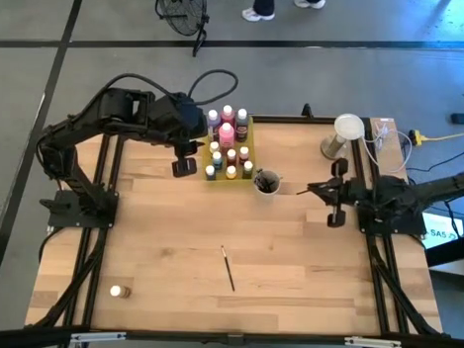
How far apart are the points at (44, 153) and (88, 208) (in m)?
0.324
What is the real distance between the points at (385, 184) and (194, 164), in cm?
47.3
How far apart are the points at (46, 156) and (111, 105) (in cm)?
22.6
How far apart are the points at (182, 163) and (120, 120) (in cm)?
16.9
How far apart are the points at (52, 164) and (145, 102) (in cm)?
26.0
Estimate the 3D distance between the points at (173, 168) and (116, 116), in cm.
18.6
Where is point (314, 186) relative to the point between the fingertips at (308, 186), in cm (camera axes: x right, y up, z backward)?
1.6, 0.0, 0.0
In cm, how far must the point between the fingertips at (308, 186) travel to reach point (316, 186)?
2.1
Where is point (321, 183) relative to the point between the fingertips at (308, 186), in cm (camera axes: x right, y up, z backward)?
3.4, 0.8, 0.4
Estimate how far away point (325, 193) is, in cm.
83.9
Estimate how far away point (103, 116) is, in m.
0.514
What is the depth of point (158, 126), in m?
0.556
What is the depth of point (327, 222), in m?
0.853
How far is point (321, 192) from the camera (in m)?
0.840
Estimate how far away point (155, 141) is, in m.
0.611
